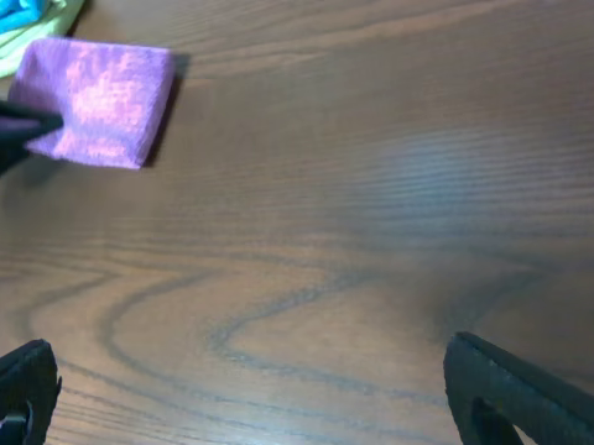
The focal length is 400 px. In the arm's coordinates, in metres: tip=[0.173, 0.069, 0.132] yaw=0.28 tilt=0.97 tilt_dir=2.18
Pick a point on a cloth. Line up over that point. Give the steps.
Cloth: pixel (100, 82)
Where the gripper would land: (354, 399)
Offset right in the image ≈ -0.187 m
Offset up in the image ≈ 0.261 m
Image right, in the arm's axes = (cos(yaw), sin(yaw)) = (cos(0.28), sin(0.28)) = (0.961, 0.276)
Image up, in the arm's axes = (-sin(yaw), cos(yaw)) = (-0.276, 0.961)
Move = offset right × image right + offset up × image up = -0.187 × (0.961, 0.276) + 0.261 × (-0.276, 0.961) = (-0.252, 0.199) m
New position = tip + move = (0.173, 0.069) + (-0.252, 0.199) = (-0.079, 0.268) m
Distance to move = √((-0.252)² + 0.199²) = 0.321 m
Lined up to begin with (within 0.02 m)? 0.321 ≥ 0.02, so no
